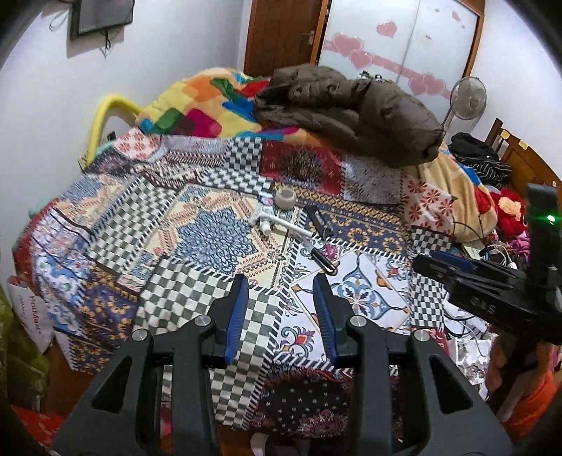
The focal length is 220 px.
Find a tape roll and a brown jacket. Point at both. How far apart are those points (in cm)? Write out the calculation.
Tape roll: pixel (285, 198), depth ≈ 37.3 cm
Brown jacket: pixel (364, 116), depth ≈ 40.8 cm
Gap in the image plane ≈ 26.2 cm
Depth gap = 40.8 − 37.3 = 3.5 cm
Distance = √(gap in the image plane² + depth gap²) = √(26.2² + 3.5²) = 26.4 cm
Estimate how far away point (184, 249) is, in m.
0.31
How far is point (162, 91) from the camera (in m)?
1.20
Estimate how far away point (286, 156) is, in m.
0.50
